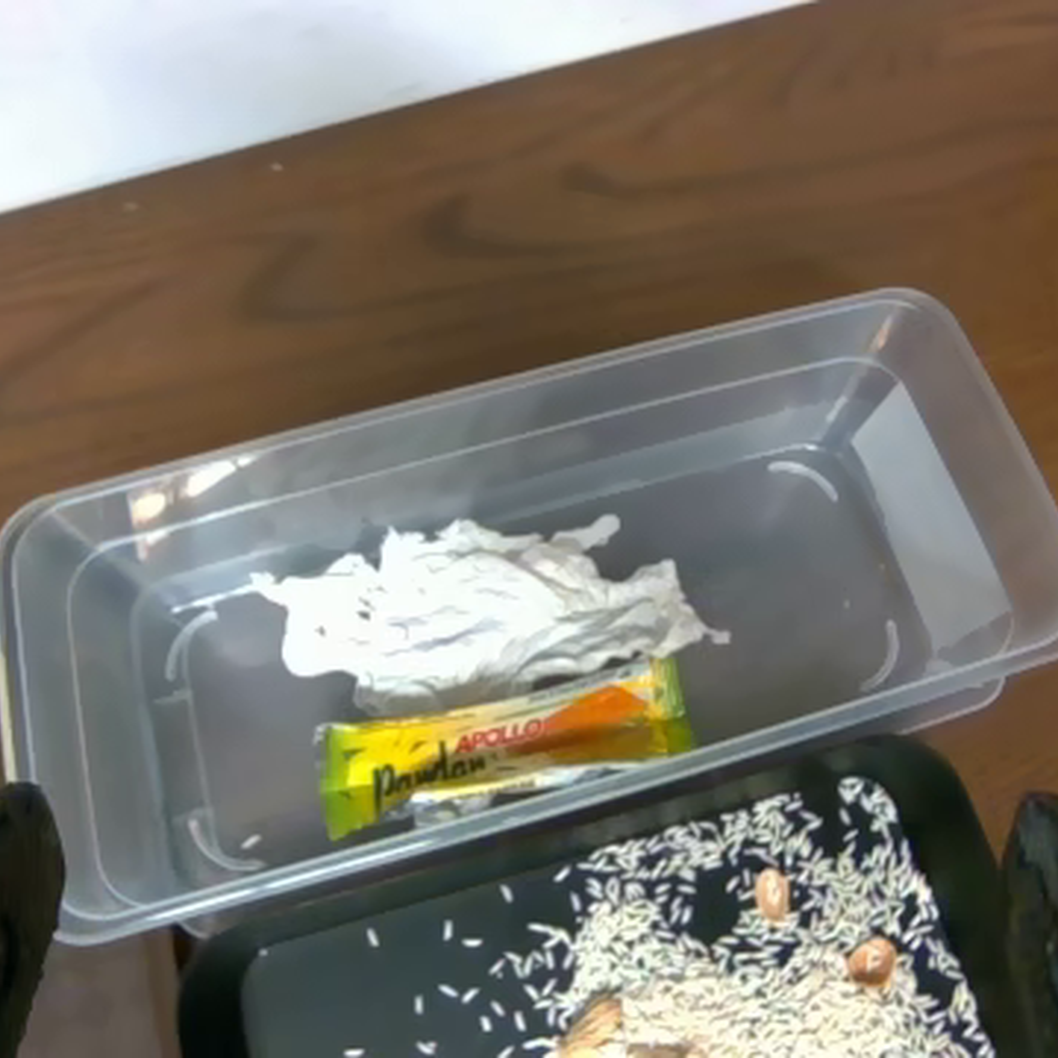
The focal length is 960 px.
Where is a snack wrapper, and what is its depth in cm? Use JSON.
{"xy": [418, 762], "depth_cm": 33.8}
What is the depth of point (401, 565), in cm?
37.3
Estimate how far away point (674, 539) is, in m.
0.394
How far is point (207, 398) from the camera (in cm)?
42.7
